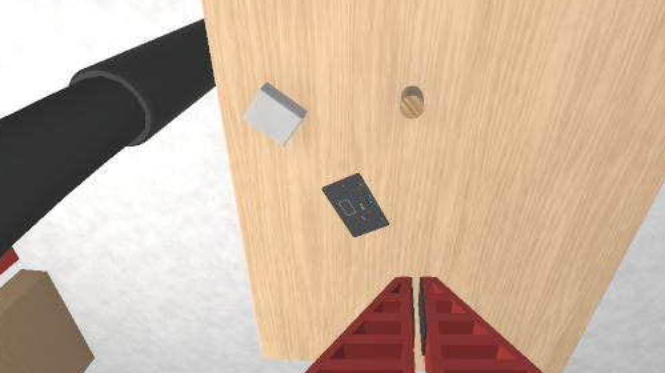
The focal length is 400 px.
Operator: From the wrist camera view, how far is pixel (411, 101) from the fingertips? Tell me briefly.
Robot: 27.8 centimetres.
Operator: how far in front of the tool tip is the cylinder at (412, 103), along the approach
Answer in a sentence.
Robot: I'd say 27.5 centimetres.
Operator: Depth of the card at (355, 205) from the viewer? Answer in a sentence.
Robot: It's about 50.6 centimetres away.
